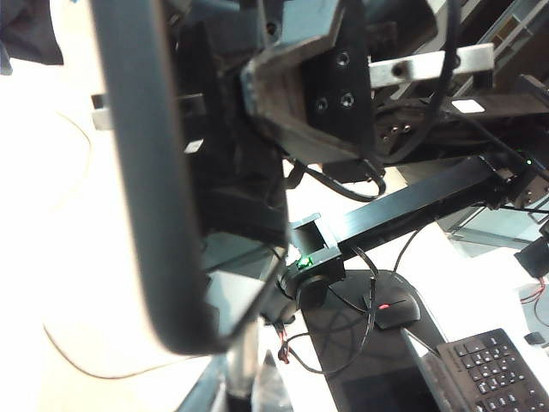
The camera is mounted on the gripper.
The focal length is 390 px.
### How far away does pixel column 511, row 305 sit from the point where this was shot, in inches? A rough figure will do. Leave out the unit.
25

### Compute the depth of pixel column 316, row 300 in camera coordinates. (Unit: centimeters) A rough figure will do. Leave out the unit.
42

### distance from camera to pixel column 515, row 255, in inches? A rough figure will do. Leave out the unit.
26

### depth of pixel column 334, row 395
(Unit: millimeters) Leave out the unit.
453

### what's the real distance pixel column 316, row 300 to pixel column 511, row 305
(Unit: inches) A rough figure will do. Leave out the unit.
16

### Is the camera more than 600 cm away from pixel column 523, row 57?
Nope

